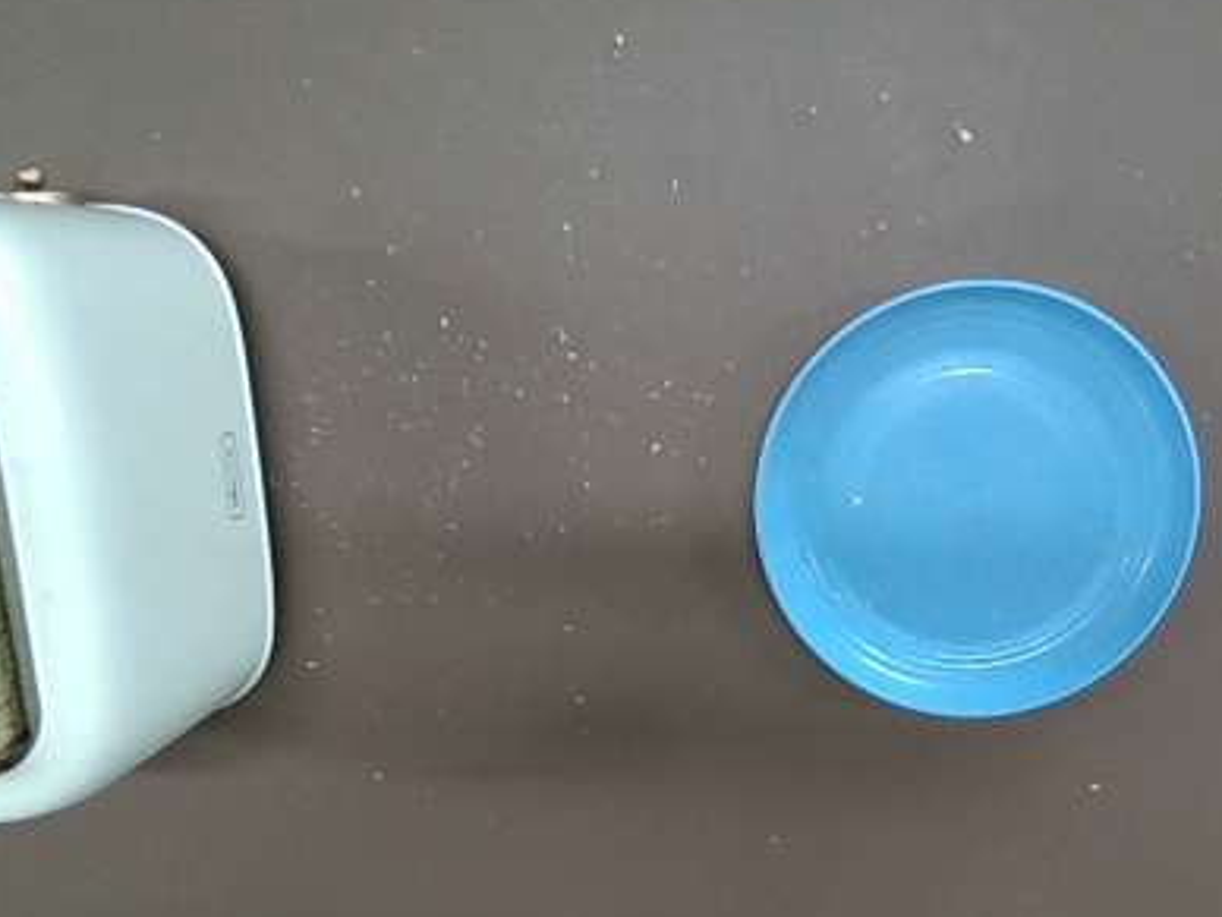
Operator: How wide does the blue plate measure?
Robot: Something like 19.7 centimeters.
Operator: Quick one: depth of the toaster?
Robot: Somewhere near 41.4 centimeters.
Operator: Could you estimate how far the blue plate is from the camera?
Robot: It's roughly 55.7 centimeters from the lens.
